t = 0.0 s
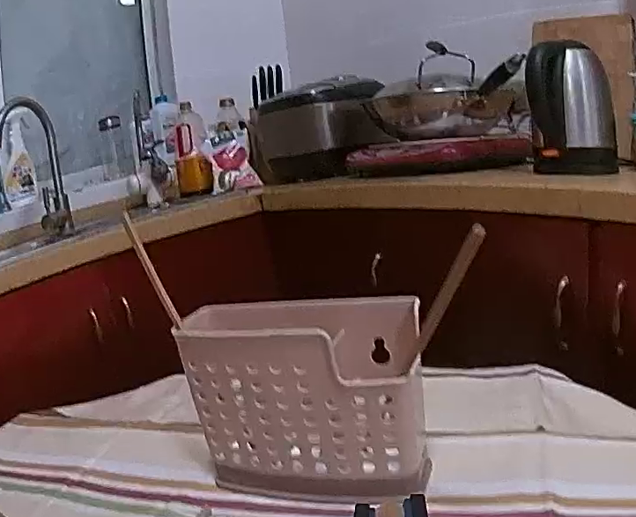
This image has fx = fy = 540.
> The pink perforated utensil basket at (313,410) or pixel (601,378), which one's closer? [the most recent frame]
The pink perforated utensil basket at (313,410).
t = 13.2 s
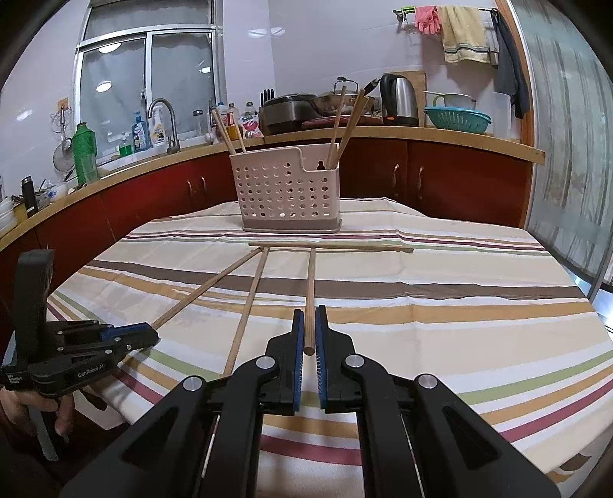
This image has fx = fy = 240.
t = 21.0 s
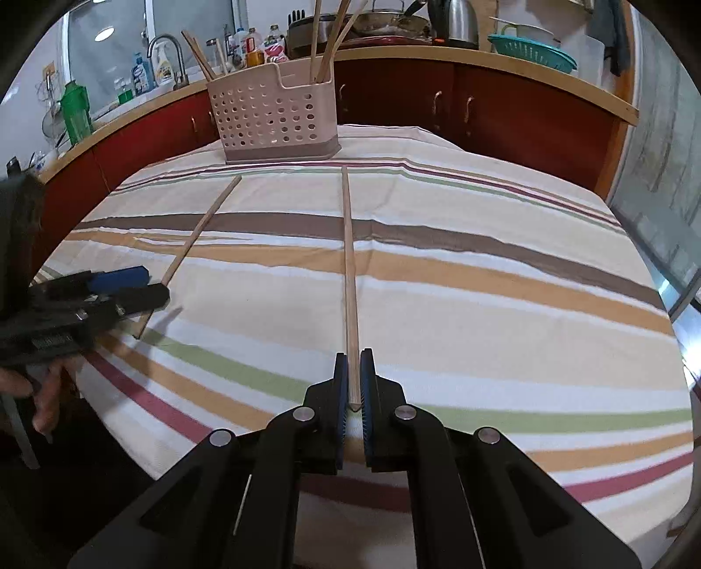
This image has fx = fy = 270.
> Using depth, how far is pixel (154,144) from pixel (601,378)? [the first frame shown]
1272 mm.
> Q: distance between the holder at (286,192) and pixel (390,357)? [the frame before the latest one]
294 mm.
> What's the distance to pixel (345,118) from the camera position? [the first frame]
1225 mm.
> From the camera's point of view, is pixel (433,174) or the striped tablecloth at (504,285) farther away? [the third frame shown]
Pixel (433,174).
